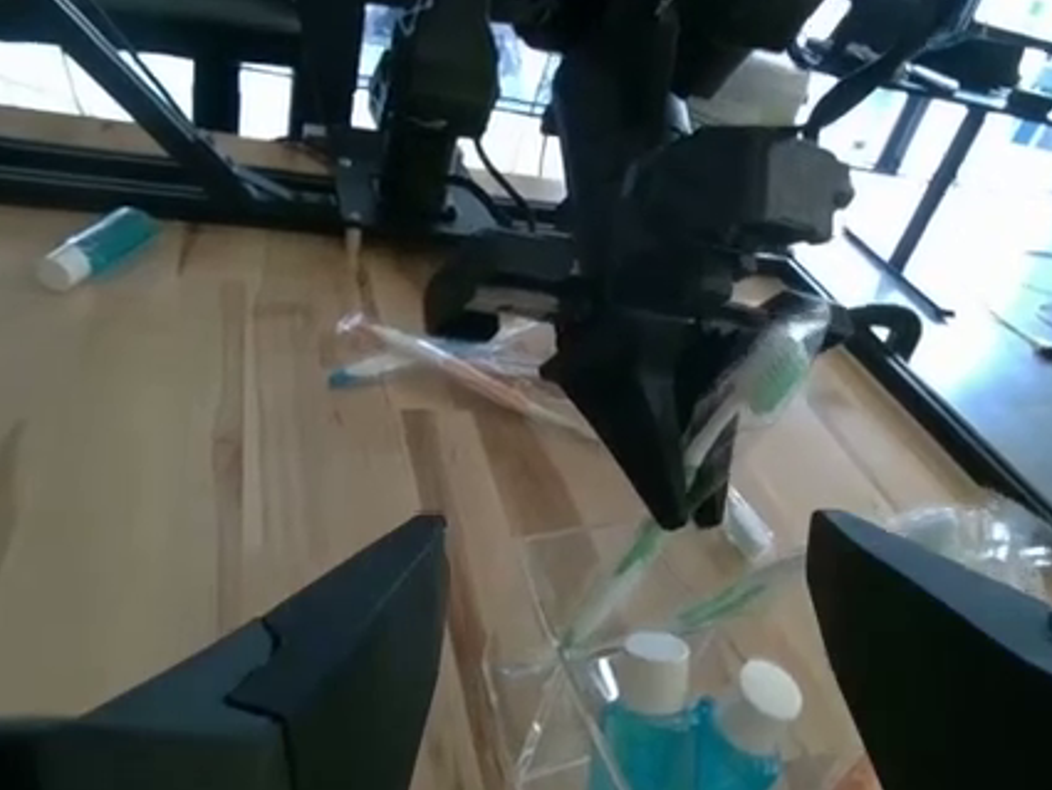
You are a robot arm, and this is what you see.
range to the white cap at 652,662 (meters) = 0.264
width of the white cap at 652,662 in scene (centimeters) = 2.4
